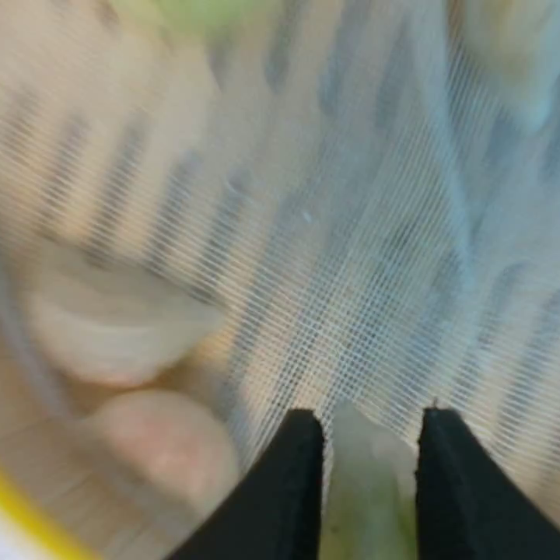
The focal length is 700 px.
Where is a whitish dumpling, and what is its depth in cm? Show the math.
Location: (116, 321)
Opposite edges: (24, 295), (188, 350)
Apparent span = sqrt((188 - 24)^2 + (350 - 295)^2) = 173 px
Real span: about 3.9 cm
Depth = focal length * real span / apparent span = 700 * 3.9 / 173 = 15.8 cm
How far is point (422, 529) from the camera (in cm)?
10.7
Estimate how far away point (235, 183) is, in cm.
15.7
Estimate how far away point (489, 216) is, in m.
0.155
